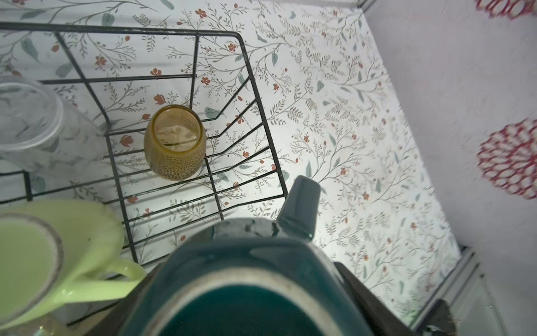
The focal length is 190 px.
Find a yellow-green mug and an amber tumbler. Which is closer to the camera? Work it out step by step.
Yellow-green mug: pixel (60, 238), depth ≈ 11.8 cm
Amber tumbler: pixel (174, 140), depth ≈ 18.2 cm
Comparison: 11.8 < 18.2
Answer: yellow-green mug
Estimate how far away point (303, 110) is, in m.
0.391
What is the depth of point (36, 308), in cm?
11.1
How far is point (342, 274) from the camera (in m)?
0.079
